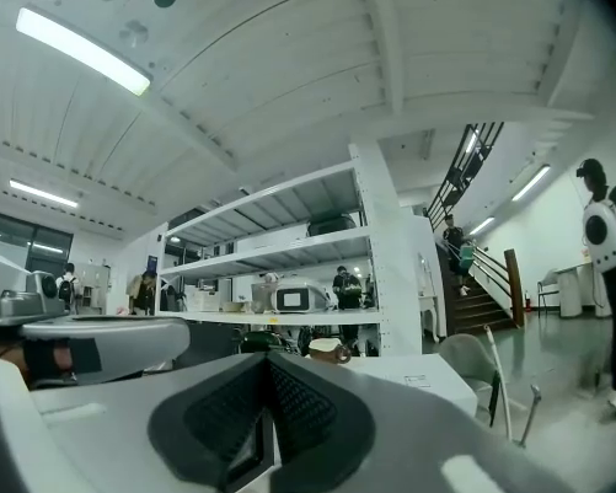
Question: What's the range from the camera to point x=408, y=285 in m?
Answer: About 1.17 m.

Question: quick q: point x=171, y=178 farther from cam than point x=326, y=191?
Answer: Yes.

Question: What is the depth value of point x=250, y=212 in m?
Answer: About 1.45 m.

